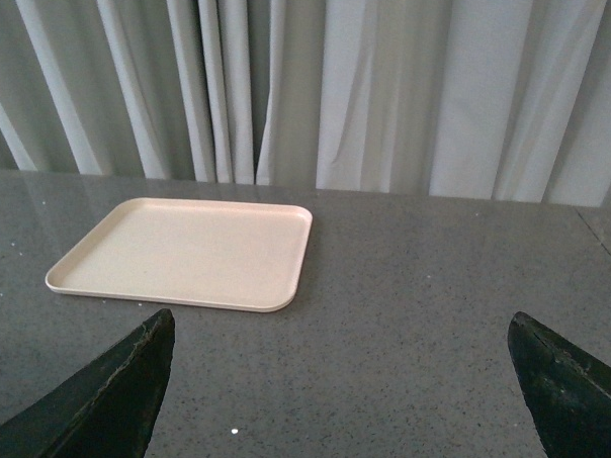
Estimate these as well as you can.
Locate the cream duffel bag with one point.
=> I can't tell, because I don't see any cream duffel bag.
How far do you reckon pixel <476, 153> is from pixel <316, 35> (millimetres)?
=> approximately 297 millimetres
Give the pixel coordinates of a plate.
=> <188, 252>
